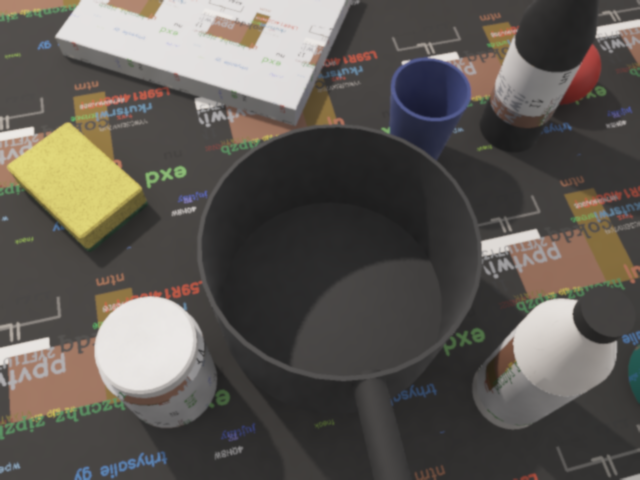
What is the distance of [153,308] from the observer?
436 millimetres

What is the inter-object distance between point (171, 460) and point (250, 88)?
343 millimetres

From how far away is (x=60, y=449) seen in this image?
1.625 ft

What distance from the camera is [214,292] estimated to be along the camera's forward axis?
50.1 centimetres

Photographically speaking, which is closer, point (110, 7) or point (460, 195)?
point (460, 195)

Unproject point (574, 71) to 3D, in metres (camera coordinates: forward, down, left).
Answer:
(0.539, -0.140, -0.212)

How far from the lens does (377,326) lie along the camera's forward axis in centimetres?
54.4

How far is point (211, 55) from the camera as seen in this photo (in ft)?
2.101

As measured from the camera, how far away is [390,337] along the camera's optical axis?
0.540 meters

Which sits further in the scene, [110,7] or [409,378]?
[110,7]

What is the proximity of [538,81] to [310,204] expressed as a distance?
0.730ft

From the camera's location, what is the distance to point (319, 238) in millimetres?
579

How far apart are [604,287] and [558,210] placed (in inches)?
10.02

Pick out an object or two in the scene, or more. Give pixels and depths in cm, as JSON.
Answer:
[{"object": "bottle", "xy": [552, 357], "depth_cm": 39.0}, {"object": "cup", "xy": [428, 99], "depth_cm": 59.4}]

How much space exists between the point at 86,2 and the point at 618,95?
0.557 m

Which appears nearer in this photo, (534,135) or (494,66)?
(534,135)

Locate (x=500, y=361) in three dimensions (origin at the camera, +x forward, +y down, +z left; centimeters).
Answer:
(45.4, 8.5, -12.6)

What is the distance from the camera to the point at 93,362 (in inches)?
20.71
